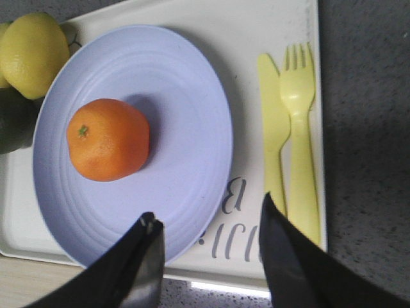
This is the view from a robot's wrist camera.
1. How far apart are the tray at (256, 31) and the orange at (108, 139) in real space, point to point (inches)? Just the number.
6.0
2. Please work out how wide the orange at (108, 139) is. I need it in inches. Just the number.
2.7
